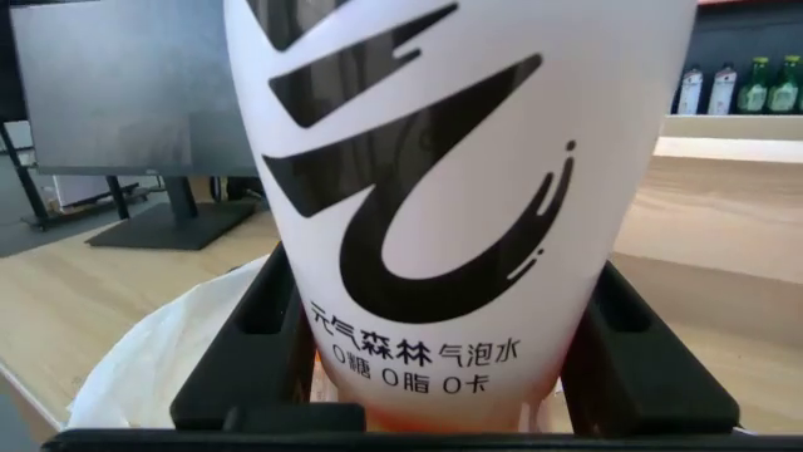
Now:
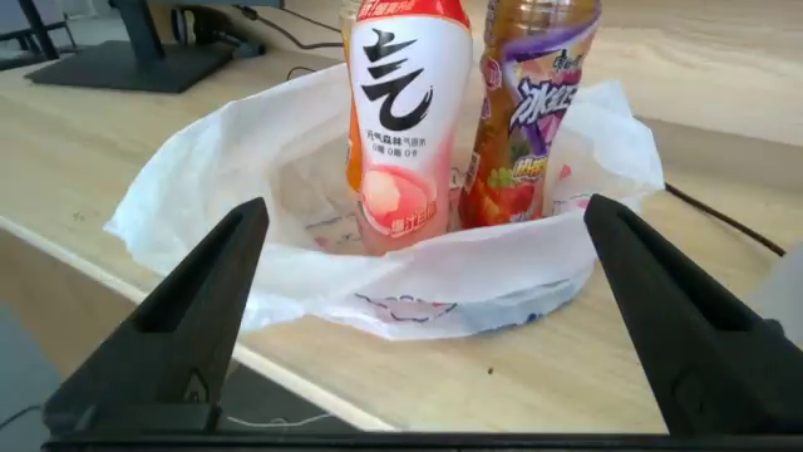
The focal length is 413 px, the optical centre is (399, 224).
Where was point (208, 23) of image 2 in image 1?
[238, 183]
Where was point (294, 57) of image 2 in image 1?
hidden
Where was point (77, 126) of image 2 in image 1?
[109, 285]
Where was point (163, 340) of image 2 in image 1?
on the gripper
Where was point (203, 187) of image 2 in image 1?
[148, 368]
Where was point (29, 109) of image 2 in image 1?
[79, 270]
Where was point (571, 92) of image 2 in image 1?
hidden
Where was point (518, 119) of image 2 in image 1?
hidden
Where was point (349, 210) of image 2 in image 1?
hidden
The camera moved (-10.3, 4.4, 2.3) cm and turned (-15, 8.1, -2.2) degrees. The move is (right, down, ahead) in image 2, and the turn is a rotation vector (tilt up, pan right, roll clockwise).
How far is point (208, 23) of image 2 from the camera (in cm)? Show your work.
Same point in image 1: (238, 183)
Lens distortion: small
With the camera's turn undone = (238, 183) rotated by (15, -8.1, 2.2) degrees = (156, 52)
Parallax in x = 156 − 208 = -52 px
Pixels from centre = 156 − 399 = -243 px
Depth = (focal length × move right − pixels from centre × move ahead) ÷ parallax = (413 × (-10.3) − (-243) × 2.3) ÷ (-52) = (-4253.9 − (-558.9)) ÷ (-52) = -3695 ÷ (-52) = 71.1 cm
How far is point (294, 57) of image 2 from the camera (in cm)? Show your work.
Same point in image 1: hidden, so can't triangulate
Depth ≈ 69.1 cm
